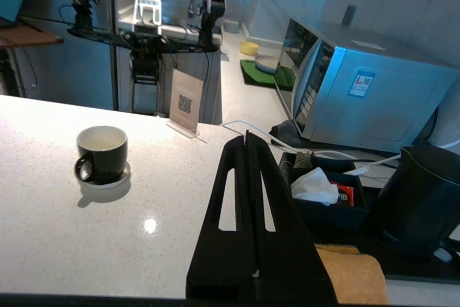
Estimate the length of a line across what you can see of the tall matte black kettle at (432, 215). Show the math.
Actual size ≈ 20.1 cm
Endpoints: (432, 146), (432, 253)
Apparent size = 253 - 146 = 107 px
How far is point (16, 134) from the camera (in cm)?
64.1
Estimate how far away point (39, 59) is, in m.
1.594
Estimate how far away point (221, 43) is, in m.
1.578
